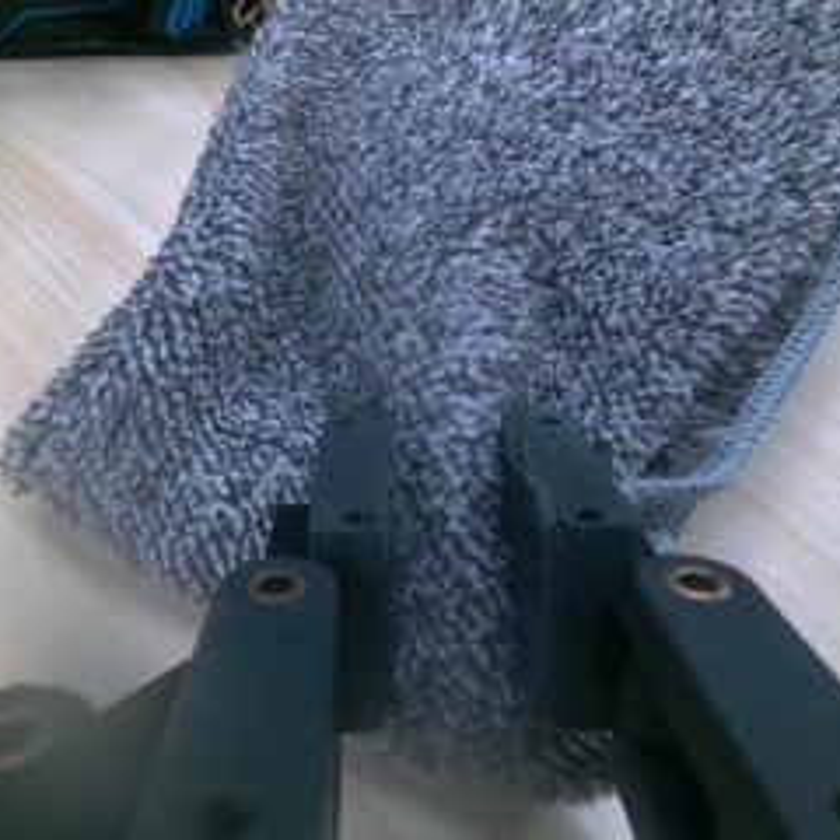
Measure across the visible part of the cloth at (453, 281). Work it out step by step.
Actual size ≈ 8.9 cm
Edges: (200, 159), (765, 431)
Size in pixels = √((765 − 200)² + (431 − 159)²) = 627 px
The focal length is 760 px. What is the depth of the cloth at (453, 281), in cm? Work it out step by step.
Distance = focal length × actual size / size in pixels = 760 × 8.9 / 627 = 10.8 cm
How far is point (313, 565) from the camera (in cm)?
6.9
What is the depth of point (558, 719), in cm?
7.3
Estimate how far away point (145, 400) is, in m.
0.096
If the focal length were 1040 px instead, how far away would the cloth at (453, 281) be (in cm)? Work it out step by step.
Distance = focal length × actual size / size in pixels = 1040 × 8.9 / 627 = 14.8 cm
